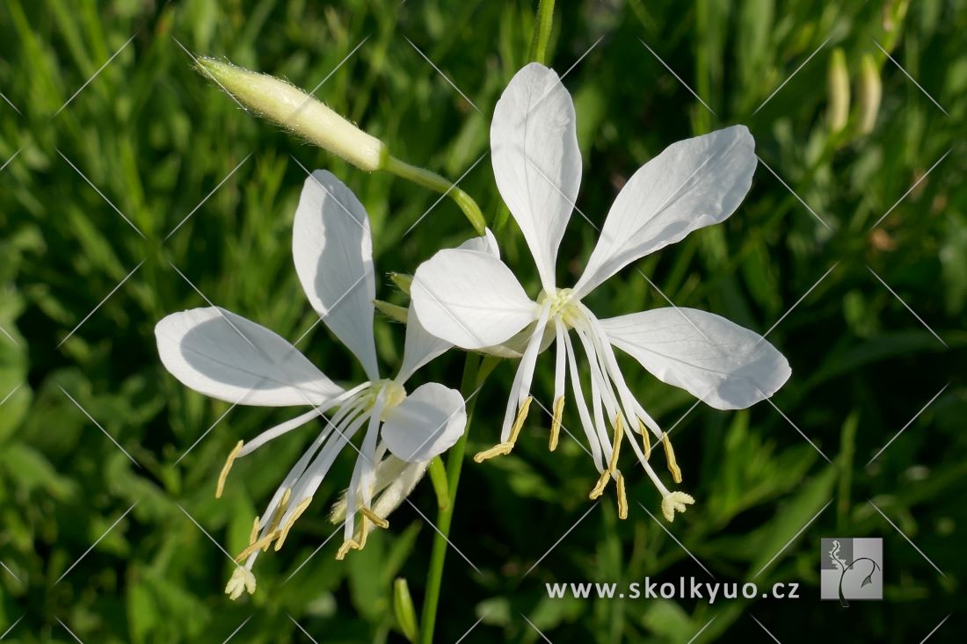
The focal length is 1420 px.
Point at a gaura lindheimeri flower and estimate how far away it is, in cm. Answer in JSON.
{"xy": [624, 238], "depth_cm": 12.7}
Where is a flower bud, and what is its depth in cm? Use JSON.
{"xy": [296, 112], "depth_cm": 12.1}
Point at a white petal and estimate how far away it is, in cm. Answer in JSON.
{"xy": [537, 160], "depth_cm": 12.4}
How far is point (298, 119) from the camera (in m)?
0.121
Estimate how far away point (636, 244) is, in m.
0.126
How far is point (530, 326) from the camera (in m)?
0.125
